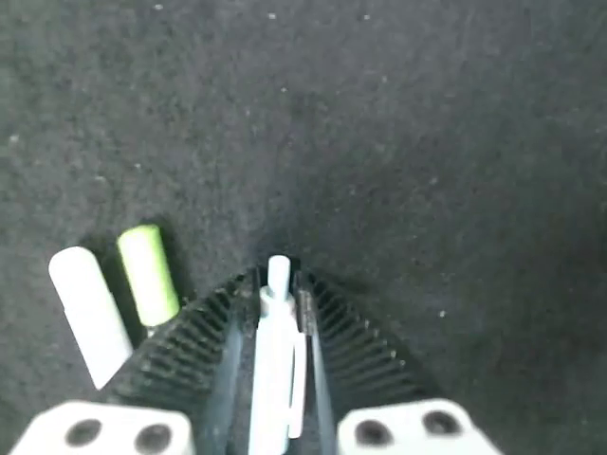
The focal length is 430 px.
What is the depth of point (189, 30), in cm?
10.1
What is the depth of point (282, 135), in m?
0.109
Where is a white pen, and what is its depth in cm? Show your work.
Pixel: (279, 376)
Opposite edges: (255, 354), (306, 358)
Size in the image = √((306 − 255)² + (358 − 354)²) = 51 px
True size ≈ 1.5 cm
Distance = focal length × true size / size in the image = 430 × 1.5 / 51 = 12.6 cm
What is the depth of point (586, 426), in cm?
13.9
